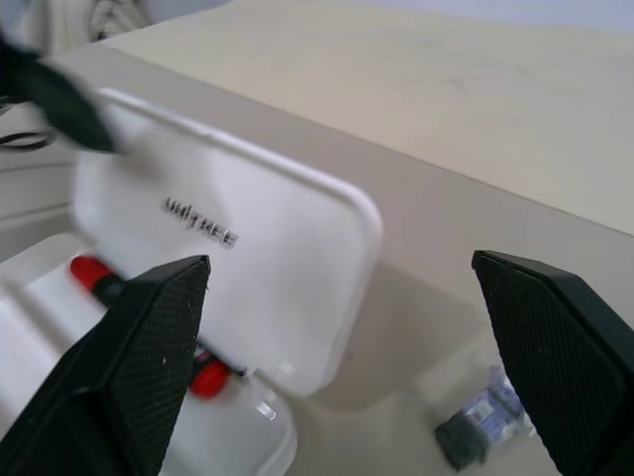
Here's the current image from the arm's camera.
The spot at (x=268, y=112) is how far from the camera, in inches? 16.1 inches.
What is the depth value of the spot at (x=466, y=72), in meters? 0.450 meters.
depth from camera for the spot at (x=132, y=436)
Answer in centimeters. 6.1 centimeters.
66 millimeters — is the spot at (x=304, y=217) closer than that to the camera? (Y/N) N.
